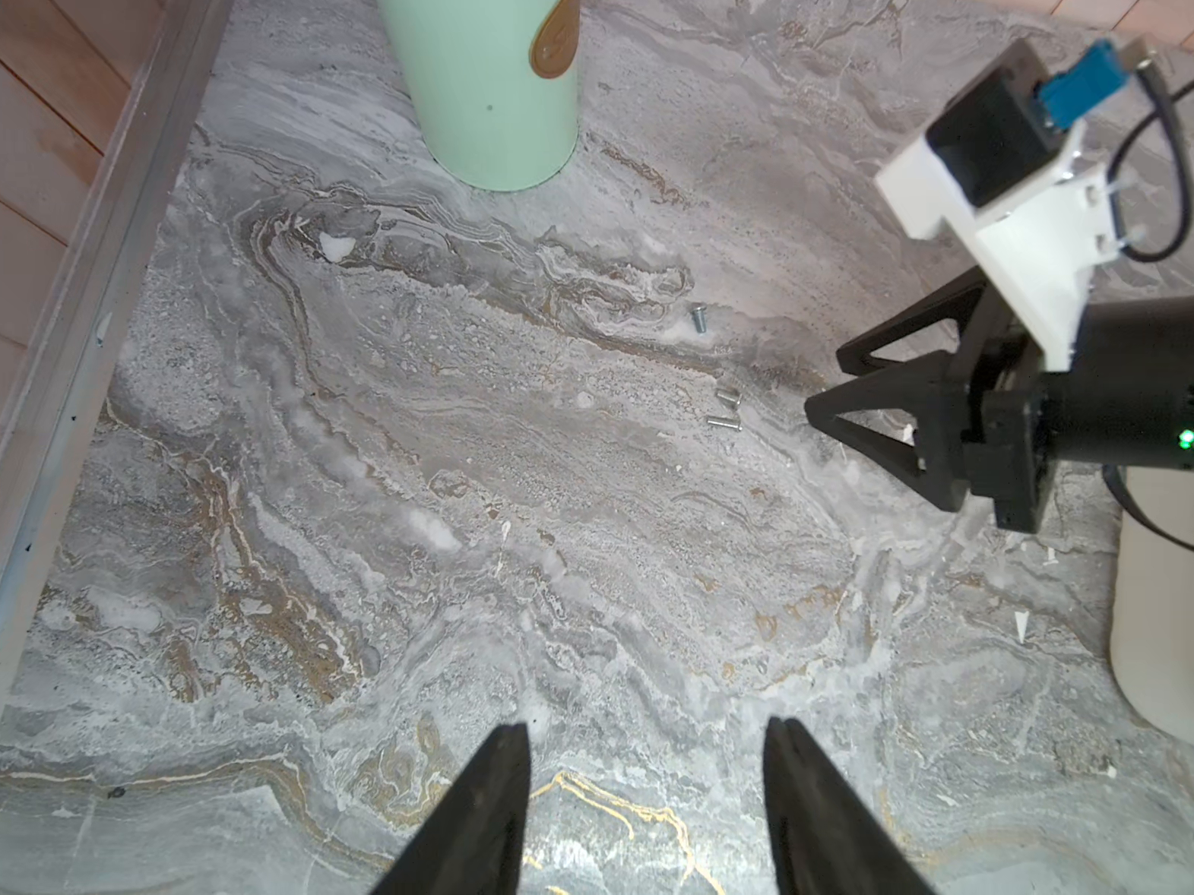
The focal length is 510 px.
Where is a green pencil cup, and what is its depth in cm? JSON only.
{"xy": [484, 42], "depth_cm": 24.8}
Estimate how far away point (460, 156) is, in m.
0.317
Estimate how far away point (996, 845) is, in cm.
29.1
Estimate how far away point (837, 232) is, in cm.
36.3
